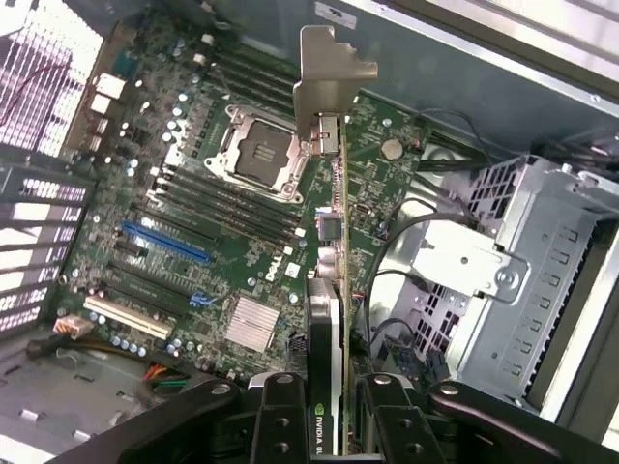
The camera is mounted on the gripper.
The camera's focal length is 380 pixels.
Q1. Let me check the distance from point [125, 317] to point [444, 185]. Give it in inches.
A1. 13.6

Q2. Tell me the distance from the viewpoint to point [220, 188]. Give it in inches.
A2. 14.6

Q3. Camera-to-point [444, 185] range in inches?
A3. 15.5

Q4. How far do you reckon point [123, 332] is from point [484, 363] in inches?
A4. 13.1

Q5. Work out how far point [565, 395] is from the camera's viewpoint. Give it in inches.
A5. 9.1

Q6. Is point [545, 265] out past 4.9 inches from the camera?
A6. yes

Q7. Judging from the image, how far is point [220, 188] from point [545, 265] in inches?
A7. 11.5

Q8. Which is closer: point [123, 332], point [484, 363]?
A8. point [484, 363]

